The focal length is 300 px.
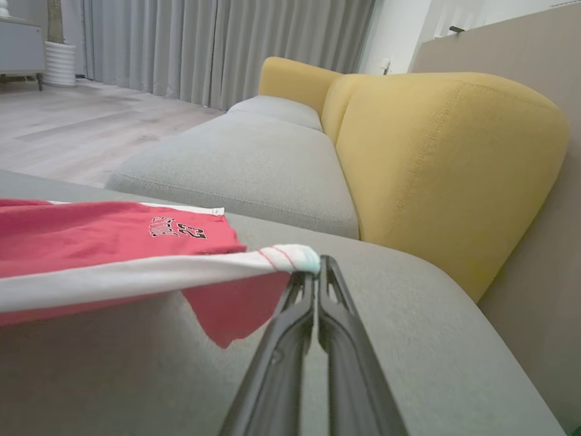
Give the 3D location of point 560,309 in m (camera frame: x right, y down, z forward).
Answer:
(0.509, 0.170, 0.502)

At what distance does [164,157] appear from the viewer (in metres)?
0.705

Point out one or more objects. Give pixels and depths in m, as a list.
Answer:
- garment [108, 234]: 0.304 m

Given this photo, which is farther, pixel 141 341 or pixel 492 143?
pixel 492 143

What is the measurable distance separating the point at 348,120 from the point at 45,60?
2.636 meters

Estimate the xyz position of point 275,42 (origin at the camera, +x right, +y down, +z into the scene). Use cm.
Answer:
(-15.8, -186.5, 332.4)

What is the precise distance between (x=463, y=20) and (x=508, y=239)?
144.7cm

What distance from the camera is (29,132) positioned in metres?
1.685

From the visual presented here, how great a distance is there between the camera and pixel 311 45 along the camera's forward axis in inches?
130.83

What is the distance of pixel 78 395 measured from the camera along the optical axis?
0.191 meters

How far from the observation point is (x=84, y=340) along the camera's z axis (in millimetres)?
224

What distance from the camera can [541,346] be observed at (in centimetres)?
52.3

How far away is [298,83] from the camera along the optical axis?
8.792 feet

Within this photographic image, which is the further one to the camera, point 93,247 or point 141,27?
point 141,27

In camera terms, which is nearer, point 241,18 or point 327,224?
point 327,224

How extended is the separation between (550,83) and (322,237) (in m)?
0.678

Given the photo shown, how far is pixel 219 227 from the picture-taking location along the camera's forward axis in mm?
380

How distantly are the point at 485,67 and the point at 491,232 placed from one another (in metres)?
0.672
